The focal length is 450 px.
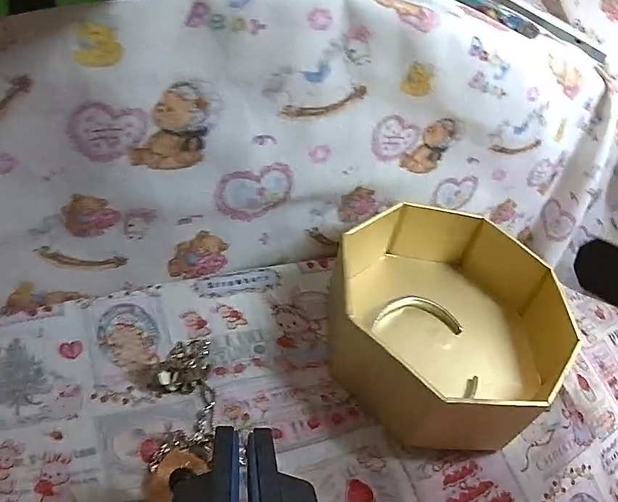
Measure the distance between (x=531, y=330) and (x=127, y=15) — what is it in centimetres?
24.0

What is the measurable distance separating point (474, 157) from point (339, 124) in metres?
0.10

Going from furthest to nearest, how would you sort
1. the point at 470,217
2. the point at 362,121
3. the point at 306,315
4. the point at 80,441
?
1. the point at 470,217
2. the point at 306,315
3. the point at 362,121
4. the point at 80,441

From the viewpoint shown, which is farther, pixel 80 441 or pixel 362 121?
pixel 362 121

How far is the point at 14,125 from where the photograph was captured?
0.12 m

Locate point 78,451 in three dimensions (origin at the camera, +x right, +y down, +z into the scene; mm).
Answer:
(-86, 75, 140)

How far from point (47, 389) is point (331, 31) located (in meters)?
0.18

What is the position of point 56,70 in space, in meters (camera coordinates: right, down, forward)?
(-0.077, -0.062, 0.119)

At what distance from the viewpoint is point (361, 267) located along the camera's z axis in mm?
239

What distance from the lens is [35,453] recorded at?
133mm

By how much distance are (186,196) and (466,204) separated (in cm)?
18.0

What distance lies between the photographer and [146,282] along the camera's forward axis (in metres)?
0.20

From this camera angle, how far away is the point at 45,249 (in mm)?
165

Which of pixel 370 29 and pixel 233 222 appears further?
pixel 233 222

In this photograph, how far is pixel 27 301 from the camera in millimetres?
176

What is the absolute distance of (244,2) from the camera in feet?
0.44

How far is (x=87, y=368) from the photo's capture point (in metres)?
0.17
